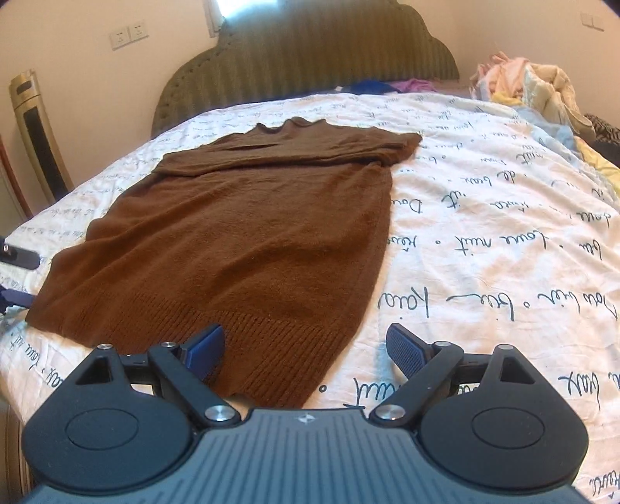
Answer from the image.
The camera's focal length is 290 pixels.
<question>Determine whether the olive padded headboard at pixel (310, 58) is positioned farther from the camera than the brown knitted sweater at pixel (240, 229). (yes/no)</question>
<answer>yes</answer>
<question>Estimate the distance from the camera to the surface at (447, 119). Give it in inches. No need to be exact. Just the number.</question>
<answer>19</answer>
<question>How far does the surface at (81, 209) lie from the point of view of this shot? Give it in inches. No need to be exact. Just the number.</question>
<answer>17</answer>
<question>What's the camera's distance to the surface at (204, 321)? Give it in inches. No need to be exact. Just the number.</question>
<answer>7</answer>
